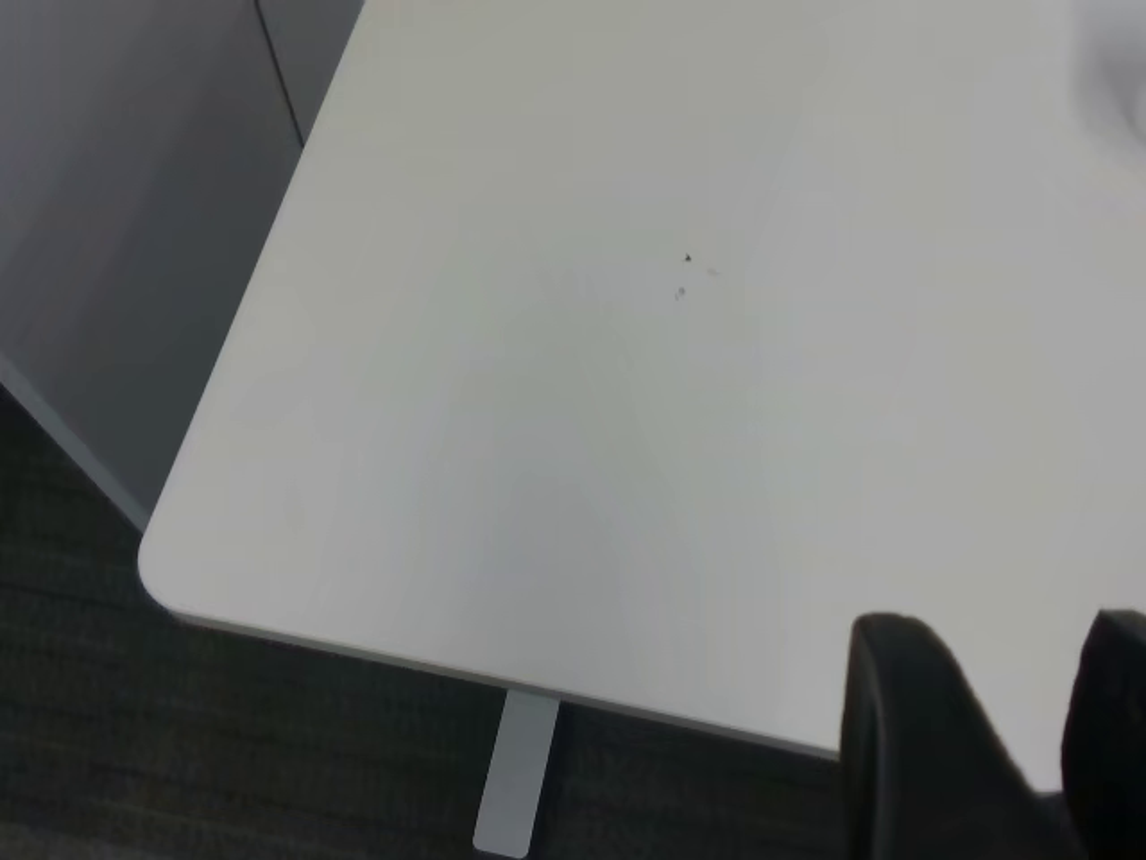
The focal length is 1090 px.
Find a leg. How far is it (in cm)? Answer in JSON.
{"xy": [511, 796], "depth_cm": 135.9}
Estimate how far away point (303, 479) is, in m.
0.523
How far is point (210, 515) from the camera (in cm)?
51.6
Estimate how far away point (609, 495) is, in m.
0.516
